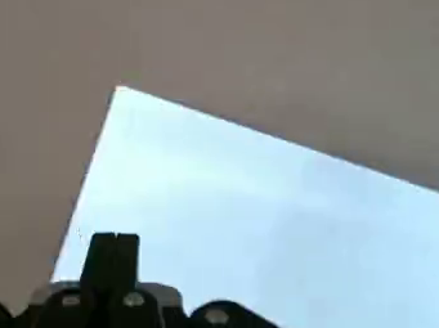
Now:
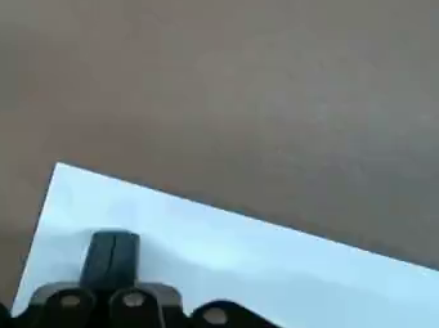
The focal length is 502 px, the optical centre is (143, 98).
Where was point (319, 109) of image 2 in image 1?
[242, 68]
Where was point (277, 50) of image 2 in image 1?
[223, 38]
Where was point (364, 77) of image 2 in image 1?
[265, 53]
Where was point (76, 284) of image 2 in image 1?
on the gripper
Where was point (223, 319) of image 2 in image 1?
on the gripper
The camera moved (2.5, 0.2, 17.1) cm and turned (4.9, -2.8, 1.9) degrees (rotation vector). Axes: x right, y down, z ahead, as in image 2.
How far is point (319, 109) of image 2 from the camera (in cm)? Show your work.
Same point in image 1: (242, 68)
Lens distortion: small
Corrected for the turn = (242, 68) rotated by (-4.9, 2.8, -1.9) degrees = (267, 107)
Disparity in x = 267 - 319 = -52 px
Pixels from centre = 267 - 143 = 124 px
Depth = (focal length * move right - pixels from centre * move ahead) / disparity = (502 * 2.5 - 124 * 17.1) / (-52) = (1255 - 2120.4) / (-52) = -865.4 / (-52) = 16.6 cm
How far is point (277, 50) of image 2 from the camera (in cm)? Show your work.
Same point in image 1: (223, 38)
Lens distortion: small
Corrected for the turn = (223, 38) rotated by (-4.9, 2.8, -1.9) degrees = (246, 78)
Disparity in x = 246 - 277 = -31 px
Pixels from centre = 246 - 143 = 103 px
Depth = (focal length * move right - pixels from centre * move ahead) / disparity = (502 * 2.5 - 103 * 17.1) / (-31) = (1255 - 1761.3) / (-31) = -506.3 / (-31) = 16.3 cm
